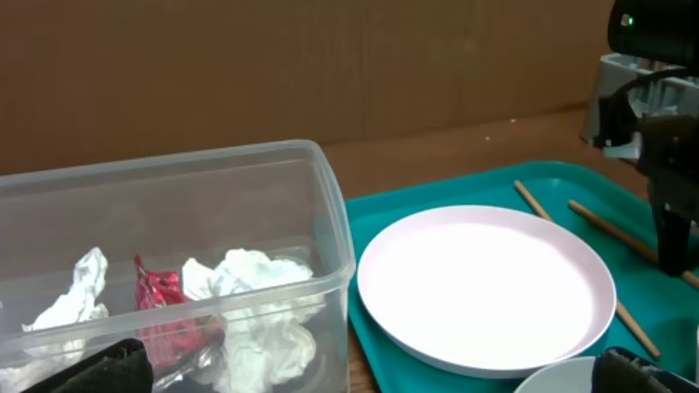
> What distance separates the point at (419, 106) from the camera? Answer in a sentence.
The distance from the camera to the point at (419, 106) is 0.627 m.
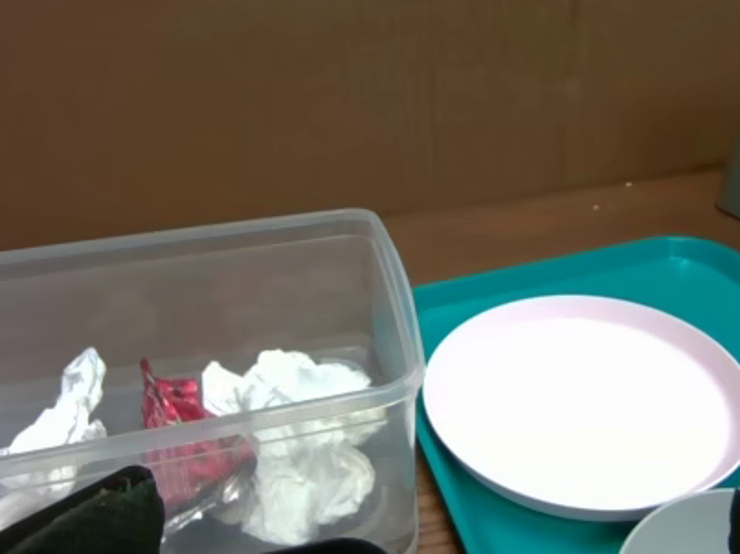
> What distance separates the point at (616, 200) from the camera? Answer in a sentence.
The distance from the camera to the point at (616, 200) is 0.608 m.
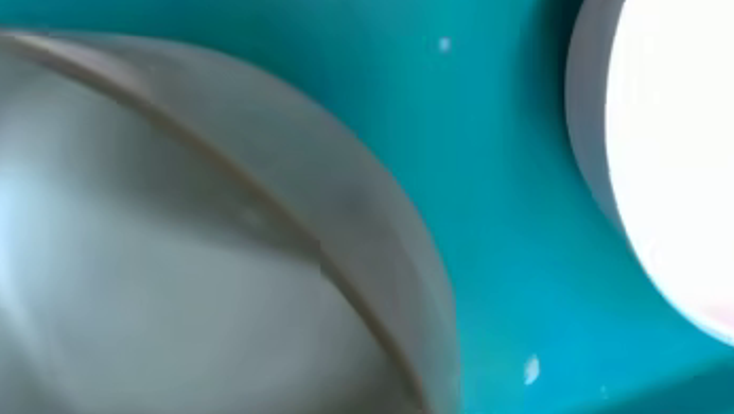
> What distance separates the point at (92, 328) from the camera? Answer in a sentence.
The distance from the camera to the point at (92, 328) is 0.154 m.
